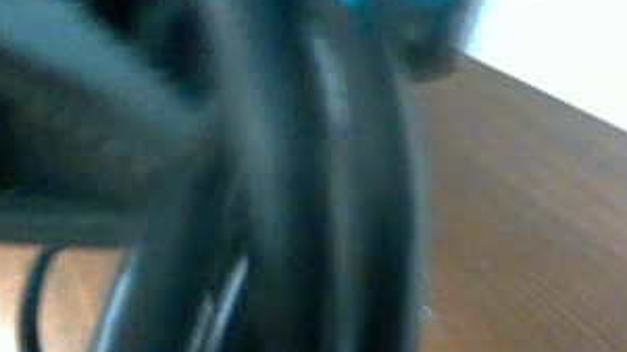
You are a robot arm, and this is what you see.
Prompt: Give me the direct distance from the point at <575, 292> to the point at <192, 319>. Measure in cm.
Response: 59.5 centimeters.

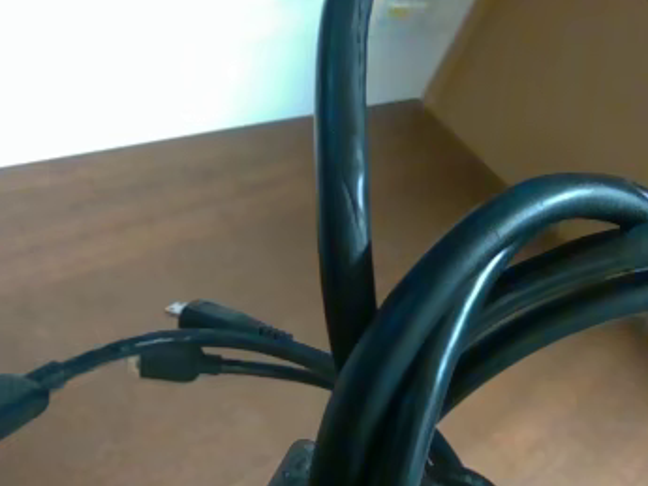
Prompt: Give me the direct distance from the point at <108, 109> to the point at <526, 295>. Measure in cm.
Response: 64.2 centimeters.

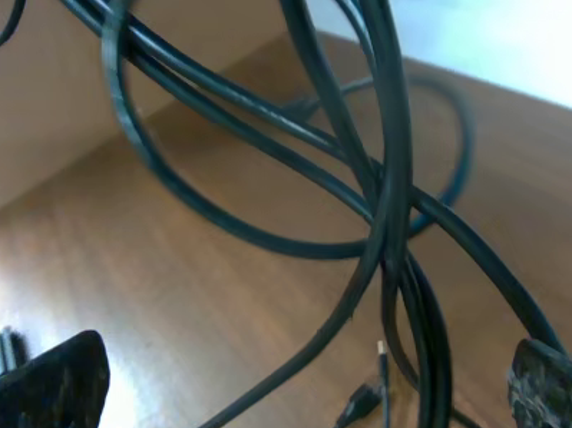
Prompt: Give me the direct distance from the point at <509, 331> to the point at <551, 402>. Measure in cm.
Response: 39.3 centimeters.

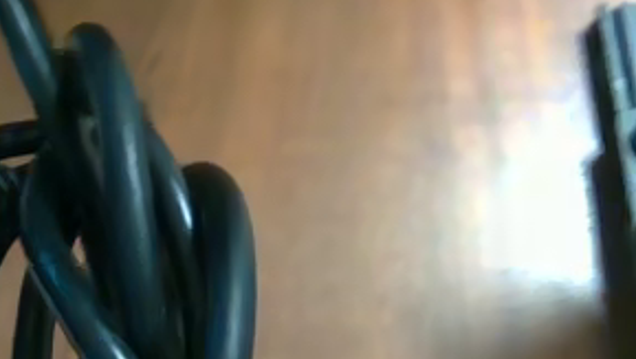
Prompt: Give me the direct distance from the point at <379, 86> to the point at <262, 56>. Measure in cm.
Response: 9.5 centimeters.

